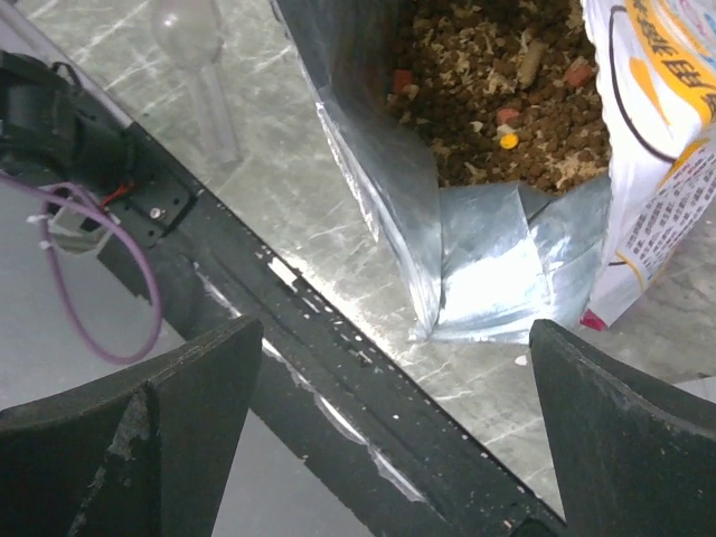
The estimated depth of point (669, 391) from the camera is 0.083 metres.
Seen from the camera, of point (510, 510) and point (103, 88) the further one is point (103, 88).
Given point (506, 123) and point (43, 354), the farther one from the lens is point (43, 354).
Of point (36, 238) and point (307, 406), the one with the larger depth is point (36, 238).
Taking depth into account, point (669, 391) and point (506, 123) are 0.236 metres apart.
